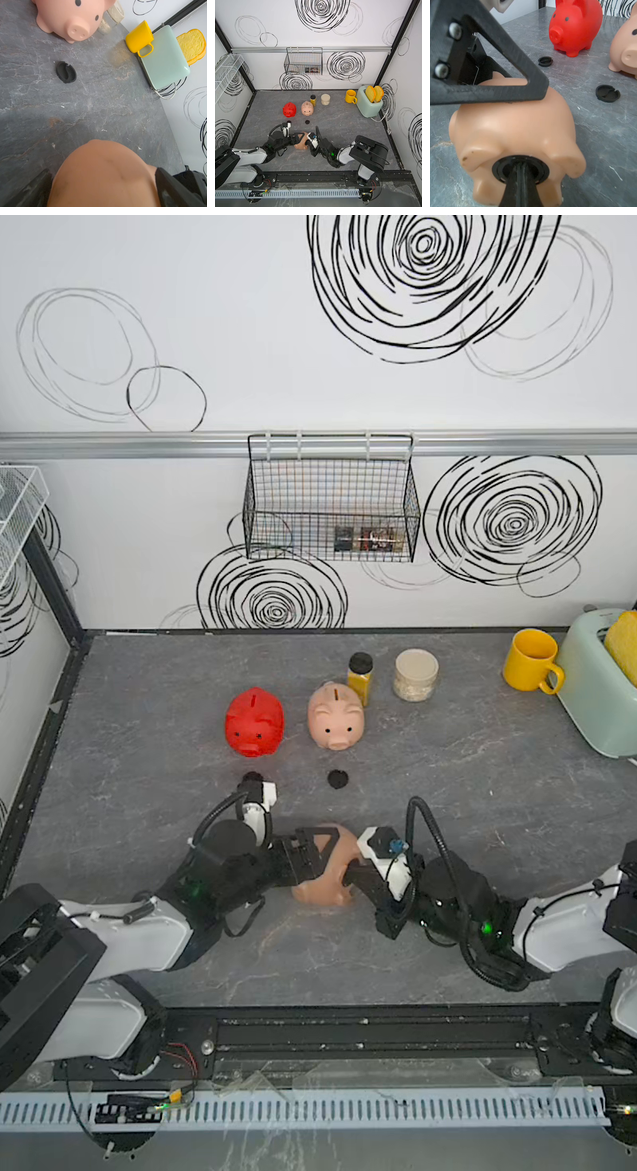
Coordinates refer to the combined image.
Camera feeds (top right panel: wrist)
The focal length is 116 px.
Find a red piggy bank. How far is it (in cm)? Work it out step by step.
Position in the image: (574, 26)
Edge pixels: (548, 28), (599, 28)
Size in pixels = 599 − 548 = 51 px
Actual size ≈ 10.9 cm
Distance from the camera = focal length × actual size / size in pixels = 116 × 10.9 / 51 = 24.8 cm
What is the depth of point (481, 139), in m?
0.07
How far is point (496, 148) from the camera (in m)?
0.07
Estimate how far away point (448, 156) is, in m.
0.17
